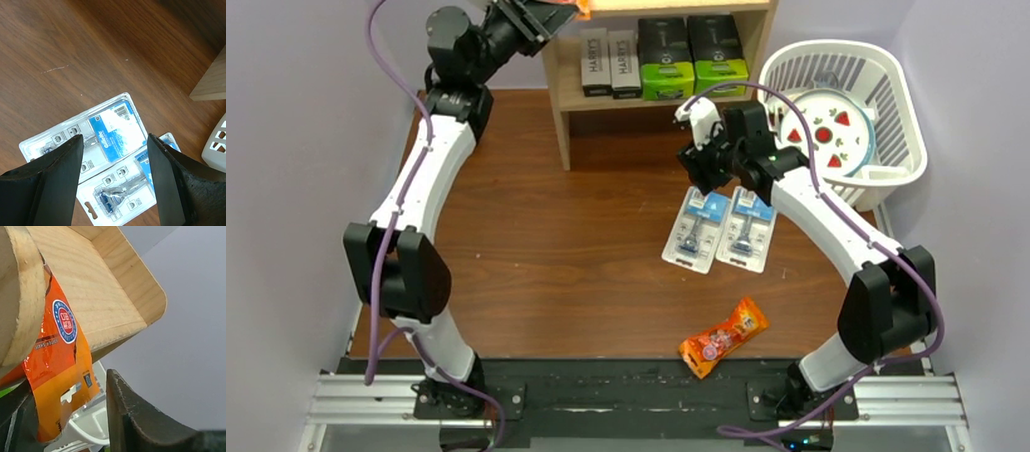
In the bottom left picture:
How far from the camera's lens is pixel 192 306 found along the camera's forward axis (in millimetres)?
802

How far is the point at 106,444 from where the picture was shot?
65.4cm

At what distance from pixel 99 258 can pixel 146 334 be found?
0.442 meters

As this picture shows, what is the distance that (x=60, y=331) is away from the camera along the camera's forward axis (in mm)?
139

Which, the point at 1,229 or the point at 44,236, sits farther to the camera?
the point at 44,236

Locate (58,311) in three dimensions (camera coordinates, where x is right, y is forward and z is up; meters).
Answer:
(-0.029, 0.141, 0.014)

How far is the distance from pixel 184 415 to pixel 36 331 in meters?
0.799

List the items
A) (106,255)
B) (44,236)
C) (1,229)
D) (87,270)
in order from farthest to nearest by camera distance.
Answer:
(106,255)
(87,270)
(44,236)
(1,229)

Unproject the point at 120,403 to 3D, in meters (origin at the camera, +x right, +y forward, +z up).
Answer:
(0.002, 0.095, -0.022)

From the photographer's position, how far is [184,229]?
801mm

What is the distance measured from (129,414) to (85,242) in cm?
38.3

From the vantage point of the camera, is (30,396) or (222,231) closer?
(30,396)

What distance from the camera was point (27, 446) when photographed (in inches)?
3.59

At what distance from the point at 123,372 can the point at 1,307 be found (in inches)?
31.91

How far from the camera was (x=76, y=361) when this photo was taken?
146mm

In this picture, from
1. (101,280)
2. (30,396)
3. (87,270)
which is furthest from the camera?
(101,280)

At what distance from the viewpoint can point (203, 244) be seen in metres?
0.784

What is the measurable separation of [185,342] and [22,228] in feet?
2.512

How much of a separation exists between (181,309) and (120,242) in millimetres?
412

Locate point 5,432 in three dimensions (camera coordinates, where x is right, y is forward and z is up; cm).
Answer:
(-2.8, 6.9, -2.4)

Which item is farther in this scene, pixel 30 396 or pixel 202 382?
pixel 202 382

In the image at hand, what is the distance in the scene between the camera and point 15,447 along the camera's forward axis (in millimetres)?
77

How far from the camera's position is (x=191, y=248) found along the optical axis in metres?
0.795
